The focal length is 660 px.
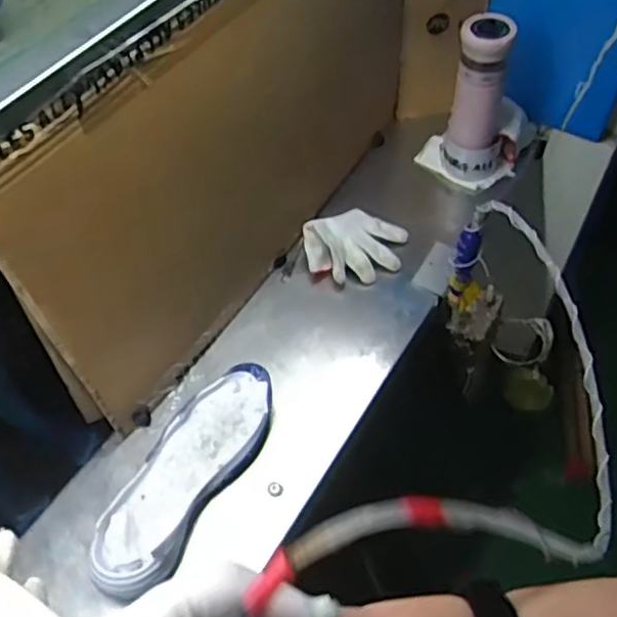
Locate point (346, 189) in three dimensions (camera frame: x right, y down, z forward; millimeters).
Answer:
(60, -190, 1048)

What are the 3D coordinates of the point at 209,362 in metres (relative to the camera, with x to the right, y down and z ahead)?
(-0.124, 0.068, 0.823)

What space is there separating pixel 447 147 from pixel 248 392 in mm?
527

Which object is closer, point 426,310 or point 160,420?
point 160,420

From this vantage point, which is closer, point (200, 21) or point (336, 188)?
point (200, 21)

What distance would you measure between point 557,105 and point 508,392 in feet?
1.58

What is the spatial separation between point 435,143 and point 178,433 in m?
0.64

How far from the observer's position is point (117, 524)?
665 millimetres

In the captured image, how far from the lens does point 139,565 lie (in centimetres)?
64.4

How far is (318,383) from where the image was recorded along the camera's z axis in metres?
0.82

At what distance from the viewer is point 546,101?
1.10m

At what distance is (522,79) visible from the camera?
113.0 centimetres

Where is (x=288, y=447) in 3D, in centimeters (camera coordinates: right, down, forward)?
(-2.4, 16.1, 75.7)

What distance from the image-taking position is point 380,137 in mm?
1090

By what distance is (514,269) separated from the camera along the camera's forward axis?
1.02m

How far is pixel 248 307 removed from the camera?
2.860 ft

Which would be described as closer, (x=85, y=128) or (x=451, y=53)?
(x=85, y=128)

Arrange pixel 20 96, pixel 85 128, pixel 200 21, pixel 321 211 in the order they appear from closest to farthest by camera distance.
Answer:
pixel 20 96
pixel 85 128
pixel 200 21
pixel 321 211

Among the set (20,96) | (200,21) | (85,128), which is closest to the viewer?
(20,96)

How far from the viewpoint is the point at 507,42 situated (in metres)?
0.87

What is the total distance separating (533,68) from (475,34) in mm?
261

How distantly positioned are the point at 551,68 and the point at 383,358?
0.59 m

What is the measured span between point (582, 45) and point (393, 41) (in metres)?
0.29
